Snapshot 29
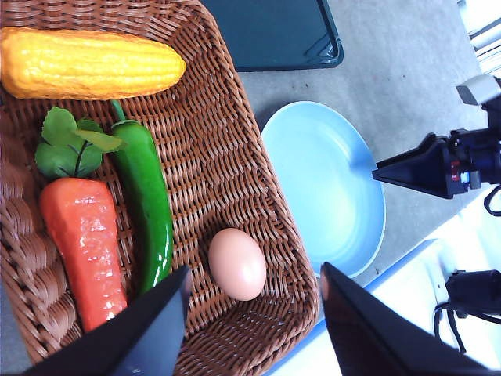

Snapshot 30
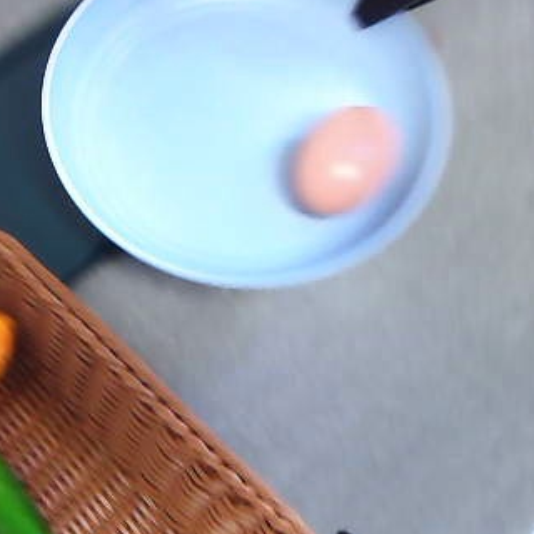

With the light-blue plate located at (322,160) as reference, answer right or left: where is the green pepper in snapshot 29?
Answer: Left
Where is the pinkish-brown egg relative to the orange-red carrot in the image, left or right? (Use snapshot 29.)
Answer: Right
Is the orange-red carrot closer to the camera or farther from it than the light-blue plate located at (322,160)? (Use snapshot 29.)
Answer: Closer
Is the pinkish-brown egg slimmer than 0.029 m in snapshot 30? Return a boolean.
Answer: False
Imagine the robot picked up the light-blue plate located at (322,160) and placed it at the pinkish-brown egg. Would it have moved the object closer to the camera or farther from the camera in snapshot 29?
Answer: Closer
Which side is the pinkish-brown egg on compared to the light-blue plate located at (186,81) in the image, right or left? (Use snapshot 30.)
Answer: Right
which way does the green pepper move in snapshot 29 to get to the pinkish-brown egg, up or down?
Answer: Down
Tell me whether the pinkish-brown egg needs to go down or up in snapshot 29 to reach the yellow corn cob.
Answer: Up
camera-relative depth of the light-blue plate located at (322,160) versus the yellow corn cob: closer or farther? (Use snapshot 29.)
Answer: Farther
